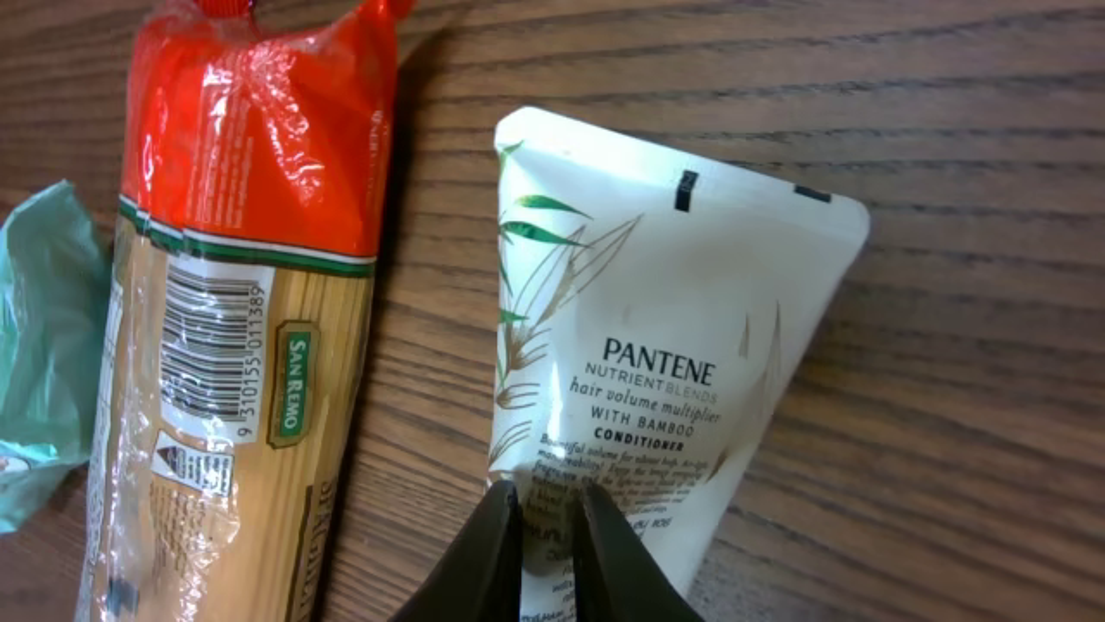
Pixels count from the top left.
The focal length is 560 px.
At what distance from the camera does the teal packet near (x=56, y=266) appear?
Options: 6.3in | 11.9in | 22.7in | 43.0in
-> 6.3in
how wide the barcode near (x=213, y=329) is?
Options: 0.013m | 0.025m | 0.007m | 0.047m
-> 0.025m
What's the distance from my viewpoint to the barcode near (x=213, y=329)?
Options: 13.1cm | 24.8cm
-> 13.1cm
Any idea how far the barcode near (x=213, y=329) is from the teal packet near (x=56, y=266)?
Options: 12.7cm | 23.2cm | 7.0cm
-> 7.0cm
